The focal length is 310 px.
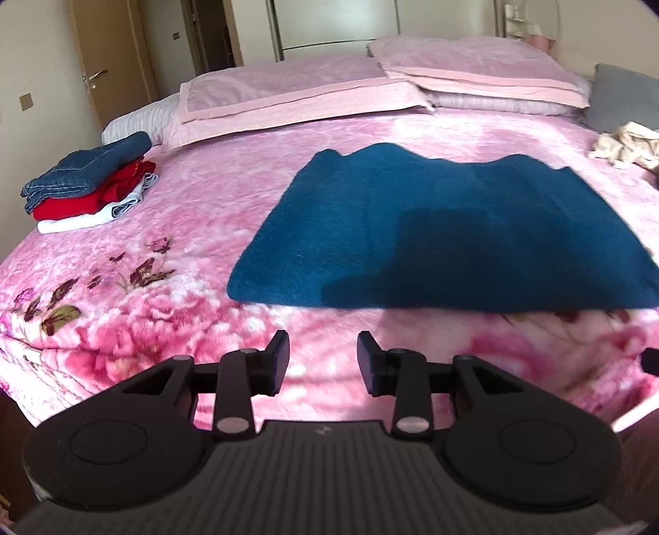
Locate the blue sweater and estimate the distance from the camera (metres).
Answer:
[445,235], 0.256 metres

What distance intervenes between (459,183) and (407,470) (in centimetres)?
32.2

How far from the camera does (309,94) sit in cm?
70.6

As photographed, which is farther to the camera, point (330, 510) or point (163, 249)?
point (163, 249)

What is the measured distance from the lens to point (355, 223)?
0.29 meters

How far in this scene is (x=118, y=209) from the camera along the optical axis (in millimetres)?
481

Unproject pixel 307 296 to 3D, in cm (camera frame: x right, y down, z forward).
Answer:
(-1.2, 2.8, 25.0)

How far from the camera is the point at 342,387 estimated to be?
202mm

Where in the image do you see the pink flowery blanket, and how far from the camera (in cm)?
(136, 296), 28.4 cm

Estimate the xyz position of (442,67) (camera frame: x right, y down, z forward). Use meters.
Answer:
(0.345, -0.564, 0.709)

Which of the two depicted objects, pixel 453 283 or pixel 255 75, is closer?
pixel 453 283

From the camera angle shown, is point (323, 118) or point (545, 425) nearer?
point (545, 425)

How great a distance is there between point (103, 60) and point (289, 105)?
1.69 metres

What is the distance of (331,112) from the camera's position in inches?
28.80

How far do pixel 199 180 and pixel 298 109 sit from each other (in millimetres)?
339

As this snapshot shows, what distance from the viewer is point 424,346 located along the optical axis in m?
0.21

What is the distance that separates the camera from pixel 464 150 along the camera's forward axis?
0.54 meters

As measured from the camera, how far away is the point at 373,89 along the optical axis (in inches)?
27.62

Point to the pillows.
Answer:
(474,70)

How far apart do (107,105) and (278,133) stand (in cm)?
156.0
